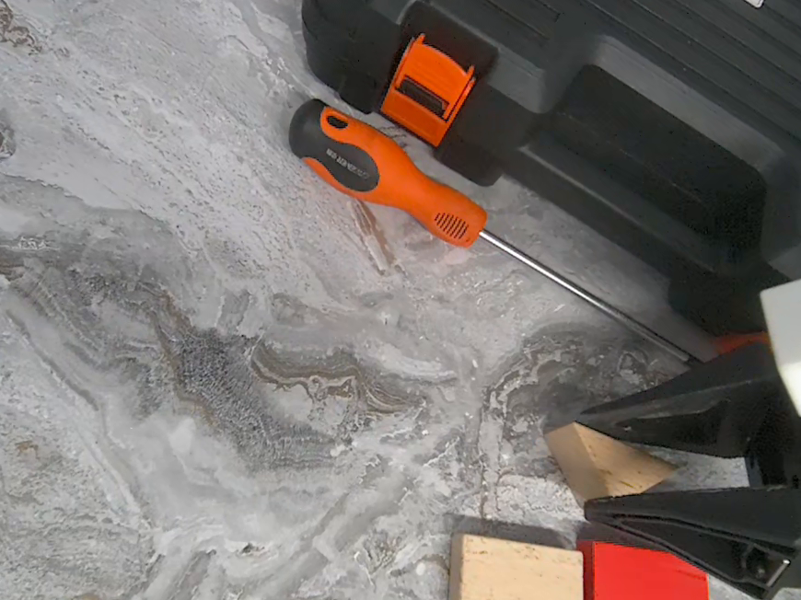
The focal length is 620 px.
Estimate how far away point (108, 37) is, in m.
0.333
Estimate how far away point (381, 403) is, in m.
0.305
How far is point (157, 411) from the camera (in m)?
0.283
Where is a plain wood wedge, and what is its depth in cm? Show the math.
Pixel: (603, 459)
Edges: (589, 501), (615, 439)
Size in pixels = sqrt((615 - 589)**2 + (501 - 439)**2) = 67 px
True size ~ 3.0 cm
Depth = focal length * true size / size in pixels = 620 * 3.0 / 67 = 27.8 cm
